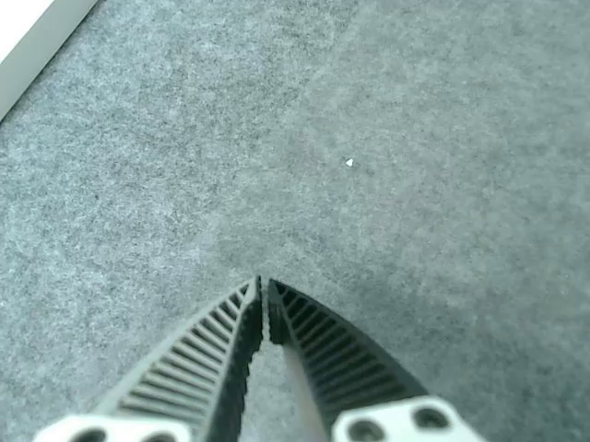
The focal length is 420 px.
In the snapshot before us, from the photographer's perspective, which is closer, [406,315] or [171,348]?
[171,348]

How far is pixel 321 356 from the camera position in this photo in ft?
0.332

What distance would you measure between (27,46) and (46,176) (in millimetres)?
75

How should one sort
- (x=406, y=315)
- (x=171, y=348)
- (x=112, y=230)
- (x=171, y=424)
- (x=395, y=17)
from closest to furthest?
(x=171, y=424) < (x=171, y=348) < (x=406, y=315) < (x=112, y=230) < (x=395, y=17)

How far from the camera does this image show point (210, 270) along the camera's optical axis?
0.193 meters

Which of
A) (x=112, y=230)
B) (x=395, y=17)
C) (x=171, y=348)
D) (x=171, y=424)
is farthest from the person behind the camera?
(x=395, y=17)

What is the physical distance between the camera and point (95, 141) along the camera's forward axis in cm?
22.3

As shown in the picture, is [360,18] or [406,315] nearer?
[406,315]

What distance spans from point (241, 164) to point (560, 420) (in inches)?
6.85

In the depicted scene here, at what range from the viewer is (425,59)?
0.724 ft

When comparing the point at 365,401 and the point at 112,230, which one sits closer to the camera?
the point at 365,401

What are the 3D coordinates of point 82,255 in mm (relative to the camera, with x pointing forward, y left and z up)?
(202, 102, -16)

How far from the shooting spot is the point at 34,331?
0.627 feet

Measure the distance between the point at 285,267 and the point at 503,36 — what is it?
16.9 centimetres

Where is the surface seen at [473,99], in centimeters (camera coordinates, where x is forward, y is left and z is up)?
(21.0, -9.0, 6.1)

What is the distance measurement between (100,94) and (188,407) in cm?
20.3

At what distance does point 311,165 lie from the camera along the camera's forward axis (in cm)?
20.6

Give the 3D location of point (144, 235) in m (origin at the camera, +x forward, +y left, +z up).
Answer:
(0.202, 0.072, -0.006)

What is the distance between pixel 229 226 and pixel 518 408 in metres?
0.143

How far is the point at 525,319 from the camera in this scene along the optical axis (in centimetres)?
17.3

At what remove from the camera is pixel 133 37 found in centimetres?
24.5

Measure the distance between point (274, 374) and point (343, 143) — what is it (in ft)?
0.373

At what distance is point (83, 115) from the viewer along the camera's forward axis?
230mm
